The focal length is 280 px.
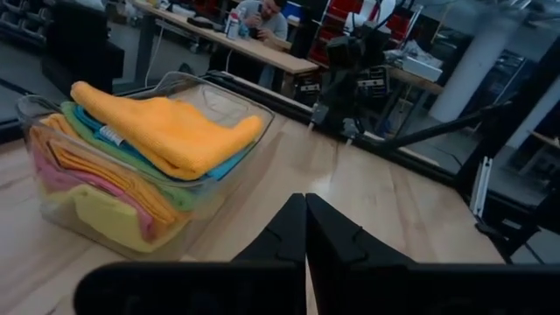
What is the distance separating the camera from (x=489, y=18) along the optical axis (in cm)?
417.5

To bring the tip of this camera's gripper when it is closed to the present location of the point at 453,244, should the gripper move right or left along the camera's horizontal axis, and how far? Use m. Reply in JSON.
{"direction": "right", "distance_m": 0.287}

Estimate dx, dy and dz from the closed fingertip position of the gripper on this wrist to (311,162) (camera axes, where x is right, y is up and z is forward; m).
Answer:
(0.049, 0.016, 0.465)

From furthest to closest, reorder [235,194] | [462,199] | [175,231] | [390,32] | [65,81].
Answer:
[65,81] → [462,199] → [390,32] → [235,194] → [175,231]

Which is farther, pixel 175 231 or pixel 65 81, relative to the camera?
pixel 65 81

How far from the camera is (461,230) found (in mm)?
547

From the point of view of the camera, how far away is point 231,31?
2363 millimetres

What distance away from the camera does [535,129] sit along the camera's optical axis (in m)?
4.535

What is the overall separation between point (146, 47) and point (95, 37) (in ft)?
2.220

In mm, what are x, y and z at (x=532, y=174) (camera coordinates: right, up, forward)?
(3895, -216, 4365)

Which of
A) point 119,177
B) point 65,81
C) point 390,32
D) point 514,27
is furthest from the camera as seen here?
point 514,27

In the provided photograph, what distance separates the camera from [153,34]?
2782 millimetres

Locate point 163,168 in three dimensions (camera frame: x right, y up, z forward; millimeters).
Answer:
(-96, -6, 228)

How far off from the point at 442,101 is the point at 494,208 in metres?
4.671

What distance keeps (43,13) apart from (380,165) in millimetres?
3433

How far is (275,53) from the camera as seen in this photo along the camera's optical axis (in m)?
2.502

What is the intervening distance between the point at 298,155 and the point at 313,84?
152 millimetres

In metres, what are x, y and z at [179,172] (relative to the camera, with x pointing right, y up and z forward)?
(-0.082, -0.010, 0.226)

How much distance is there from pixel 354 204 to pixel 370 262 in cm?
44.9

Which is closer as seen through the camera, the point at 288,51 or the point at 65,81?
the point at 65,81

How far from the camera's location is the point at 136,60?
2.914m

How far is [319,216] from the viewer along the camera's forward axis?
8.4 centimetres

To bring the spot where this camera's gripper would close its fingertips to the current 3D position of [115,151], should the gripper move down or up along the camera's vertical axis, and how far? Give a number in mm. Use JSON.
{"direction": "up", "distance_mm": 26}

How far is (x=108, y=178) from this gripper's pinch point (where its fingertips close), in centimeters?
18.8

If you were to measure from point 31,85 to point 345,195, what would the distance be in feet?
9.291

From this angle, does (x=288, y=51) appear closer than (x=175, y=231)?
No

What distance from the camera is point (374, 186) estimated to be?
0.584 m
